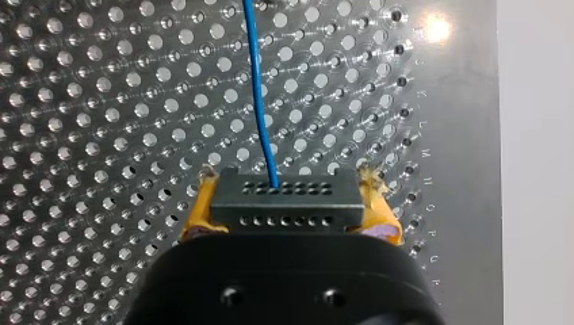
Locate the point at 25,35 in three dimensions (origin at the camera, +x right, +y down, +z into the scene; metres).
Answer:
(-0.169, -0.088, 0.262)

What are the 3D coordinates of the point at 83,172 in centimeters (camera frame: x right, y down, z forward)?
(-14.4, -0.1, 28.7)

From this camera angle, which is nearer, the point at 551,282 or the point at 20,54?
the point at 20,54

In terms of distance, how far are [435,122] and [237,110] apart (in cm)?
14.3

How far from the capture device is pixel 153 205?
0.296 m

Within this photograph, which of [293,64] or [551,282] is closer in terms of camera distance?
[293,64]

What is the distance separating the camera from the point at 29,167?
0.285 metres

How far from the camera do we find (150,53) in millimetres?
266

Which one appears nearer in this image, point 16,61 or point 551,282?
point 16,61

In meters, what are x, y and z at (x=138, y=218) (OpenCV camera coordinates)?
(-0.109, 0.033, 0.298)

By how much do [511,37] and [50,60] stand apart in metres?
0.314

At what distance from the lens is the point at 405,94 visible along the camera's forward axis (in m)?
0.290

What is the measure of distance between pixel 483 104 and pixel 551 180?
0.309ft

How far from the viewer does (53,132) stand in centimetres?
27.9

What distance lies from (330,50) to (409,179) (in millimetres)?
112

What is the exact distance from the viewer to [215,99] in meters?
0.276

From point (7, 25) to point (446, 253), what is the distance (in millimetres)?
350

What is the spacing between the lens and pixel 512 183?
0.322 meters

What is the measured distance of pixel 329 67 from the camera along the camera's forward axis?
28.2 centimetres

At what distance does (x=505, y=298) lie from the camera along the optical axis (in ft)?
1.151

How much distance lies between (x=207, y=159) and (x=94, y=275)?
0.128 m
